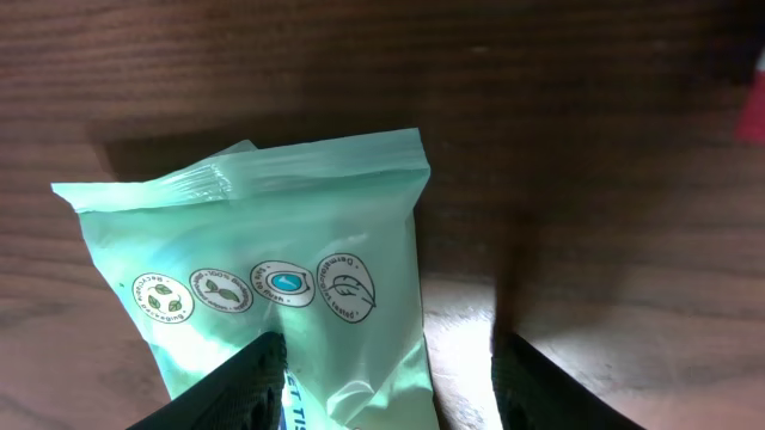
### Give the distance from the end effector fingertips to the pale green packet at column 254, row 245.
4.0 cm

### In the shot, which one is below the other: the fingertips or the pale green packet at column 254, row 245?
the fingertips

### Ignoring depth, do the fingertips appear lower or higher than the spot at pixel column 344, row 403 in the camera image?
higher

